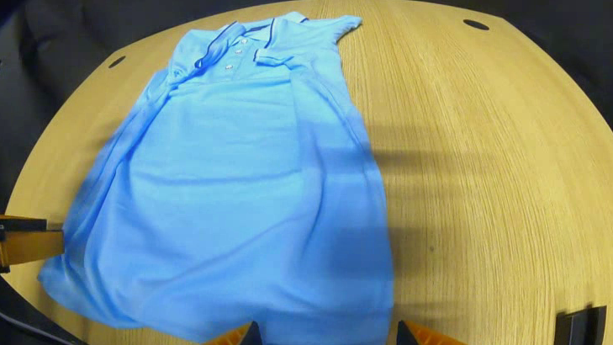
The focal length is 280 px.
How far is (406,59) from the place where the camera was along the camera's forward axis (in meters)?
0.294

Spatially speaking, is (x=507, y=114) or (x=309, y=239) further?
(x=507, y=114)

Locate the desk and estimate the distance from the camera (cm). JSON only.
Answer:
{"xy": [514, 174], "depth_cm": 18.1}

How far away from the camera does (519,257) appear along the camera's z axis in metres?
0.142

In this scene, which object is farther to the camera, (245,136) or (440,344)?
(245,136)

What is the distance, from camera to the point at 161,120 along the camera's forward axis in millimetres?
282

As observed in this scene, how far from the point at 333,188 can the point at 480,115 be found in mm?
177

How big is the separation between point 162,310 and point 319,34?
40.4cm

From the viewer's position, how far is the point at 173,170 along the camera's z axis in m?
0.231

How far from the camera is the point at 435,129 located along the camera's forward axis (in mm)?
220

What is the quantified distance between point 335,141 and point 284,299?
0.460 ft

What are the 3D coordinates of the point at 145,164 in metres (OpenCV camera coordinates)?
(-0.166, -0.016, 0.244)

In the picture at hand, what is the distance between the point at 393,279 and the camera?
0.152 m

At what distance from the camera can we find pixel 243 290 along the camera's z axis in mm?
157

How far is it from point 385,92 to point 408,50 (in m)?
0.122

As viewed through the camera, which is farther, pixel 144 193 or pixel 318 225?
pixel 144 193

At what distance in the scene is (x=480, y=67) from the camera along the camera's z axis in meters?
0.276

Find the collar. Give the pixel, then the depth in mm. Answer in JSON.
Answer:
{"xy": [261, 30], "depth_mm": 388}

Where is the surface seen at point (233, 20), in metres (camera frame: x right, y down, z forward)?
(-0.161, -0.385, 0.485)
